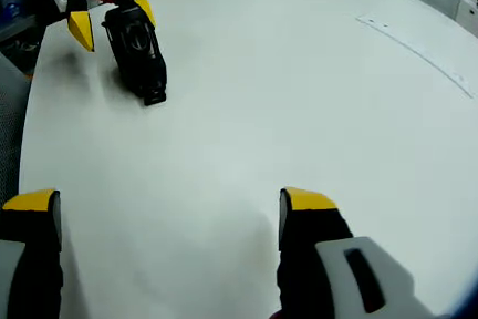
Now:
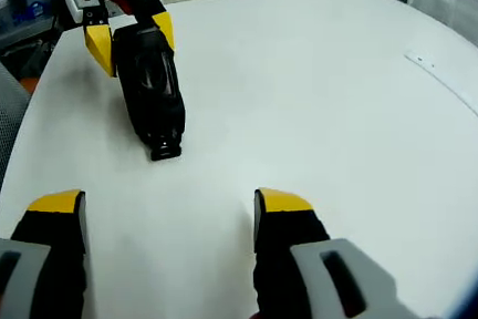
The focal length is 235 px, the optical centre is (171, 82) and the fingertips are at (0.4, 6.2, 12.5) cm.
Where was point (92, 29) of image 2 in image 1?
[76, 14]
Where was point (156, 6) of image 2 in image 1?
out of view
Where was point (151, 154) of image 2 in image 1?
[143, 102]
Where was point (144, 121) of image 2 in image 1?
[135, 76]
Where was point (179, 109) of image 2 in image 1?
[161, 64]
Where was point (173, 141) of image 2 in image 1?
[159, 89]
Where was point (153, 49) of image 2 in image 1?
[138, 20]
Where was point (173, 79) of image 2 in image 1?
[155, 43]
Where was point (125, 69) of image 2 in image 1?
[117, 39]
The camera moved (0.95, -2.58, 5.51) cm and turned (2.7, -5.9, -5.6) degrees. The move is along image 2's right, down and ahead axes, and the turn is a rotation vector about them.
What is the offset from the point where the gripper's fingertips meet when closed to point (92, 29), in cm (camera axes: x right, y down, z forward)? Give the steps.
In image 1: (76, 14)
Lens distortion: too large to triangulate
Estimated depth ≈ 20.3 cm
Right of the camera ≈ -7.2 cm
Down from the camera ≈ -4.9 cm
From the fingertips = (right, down, depth) − fingertips = (-7.2, -4.9, 20.3) − (0.4, 6.2, 12.5) = (-7.6, -11.1, 7.8) cm
Between the fingers? no
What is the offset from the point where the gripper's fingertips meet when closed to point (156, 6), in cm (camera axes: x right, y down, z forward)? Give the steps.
In image 1: out of view, so can't triangulate
Estimated depth ≈ 23.6 cm
Right of the camera ≈ -1.5 cm
Down from the camera ≈ -8.0 cm
From the fingertips = (right, down, depth) − fingertips = (-1.5, -8.0, 23.6) − (0.4, 6.2, 12.5) = (-1.9, -14.2, 11.1) cm
Between the fingers? no
